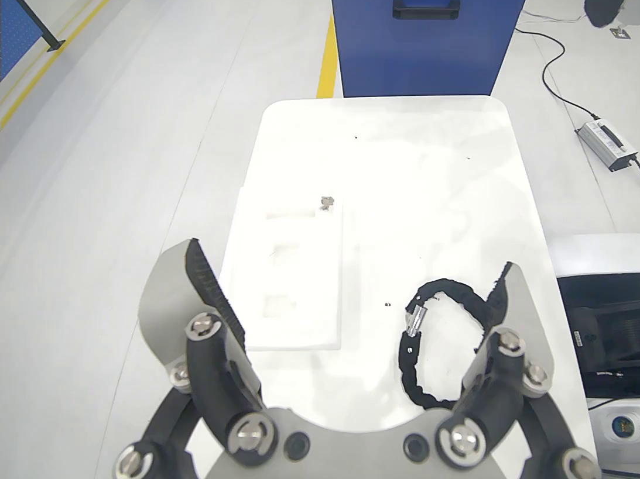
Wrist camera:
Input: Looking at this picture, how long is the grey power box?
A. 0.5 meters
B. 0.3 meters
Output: B
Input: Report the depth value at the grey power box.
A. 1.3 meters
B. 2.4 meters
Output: A
